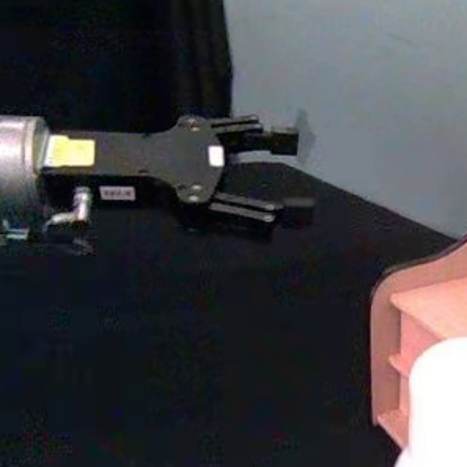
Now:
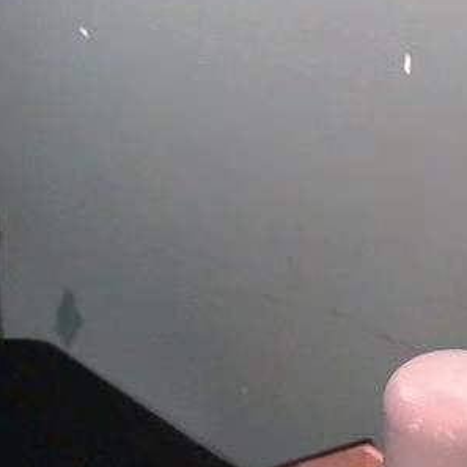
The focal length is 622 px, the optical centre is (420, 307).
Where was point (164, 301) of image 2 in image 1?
[395, 98]
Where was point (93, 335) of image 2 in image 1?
[325, 149]
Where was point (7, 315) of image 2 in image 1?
hidden
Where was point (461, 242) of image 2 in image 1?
out of view
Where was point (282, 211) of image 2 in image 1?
out of view
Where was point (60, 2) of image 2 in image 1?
out of view
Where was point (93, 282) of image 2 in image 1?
[324, 96]
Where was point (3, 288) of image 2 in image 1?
hidden
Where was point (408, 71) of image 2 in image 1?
out of view
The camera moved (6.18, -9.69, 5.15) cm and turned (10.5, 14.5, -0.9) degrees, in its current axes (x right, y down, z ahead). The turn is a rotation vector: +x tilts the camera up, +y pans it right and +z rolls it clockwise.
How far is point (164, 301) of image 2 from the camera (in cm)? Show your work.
In image 1: (395, 98)
Lens distortion: small
Corrected for the turn = (395, 98) rotated by (-10.5, -14.5, 0.9) degrees = (239, 212)
Shift in y = 212 − 301 = -89 px
Pixels from centre = 212 − 307 = -95 px
Depth = (focal length × move down − pixels from centre × move ahead) / shift = (622 × (-9.69) − (-95) × 5.15) / (-89) = (-6027.18 − (-489.25)) / (-89) = -5537.93 / (-89) = 62.2 cm
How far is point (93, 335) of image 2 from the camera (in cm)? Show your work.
In image 1: (325, 149)
Lens distortion: small
Corrected for the turn = (325, 149) rotated by (-10.5, -14.5, 0.9) degrees = (161, 257)
Shift in y = 257 − 335 = -78 px
Pixels from centre = 257 − 307 = -50 px
Depth = (focal length × move down − pixels from centre × move ahead) / shift = (622 × (-9.69) − (-50) × 5.15) / (-78) = (-6027.18 − (-257.5)) / (-78) = -5769.68 / (-78) = 74.0 cm
